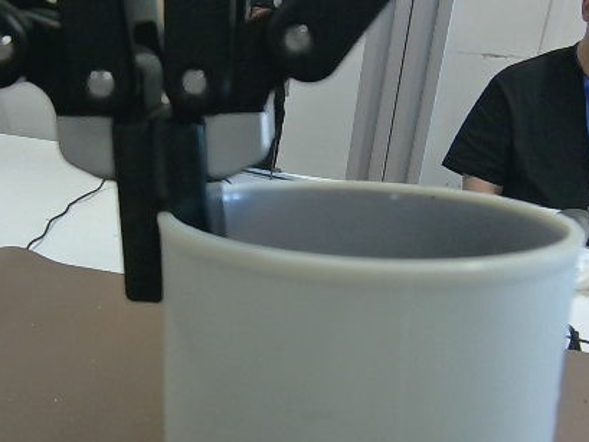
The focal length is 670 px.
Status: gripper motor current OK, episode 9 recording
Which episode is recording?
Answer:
Episode 9
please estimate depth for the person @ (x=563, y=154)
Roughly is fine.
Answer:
147 cm
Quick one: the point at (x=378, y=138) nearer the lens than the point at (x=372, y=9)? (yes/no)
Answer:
no
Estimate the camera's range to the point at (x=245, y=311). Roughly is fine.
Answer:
11 cm
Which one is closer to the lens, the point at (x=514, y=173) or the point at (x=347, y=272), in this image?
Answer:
the point at (x=347, y=272)
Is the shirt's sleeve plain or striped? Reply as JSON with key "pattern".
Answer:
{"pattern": "plain"}
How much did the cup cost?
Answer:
Can't tell from the photo
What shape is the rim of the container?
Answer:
Round
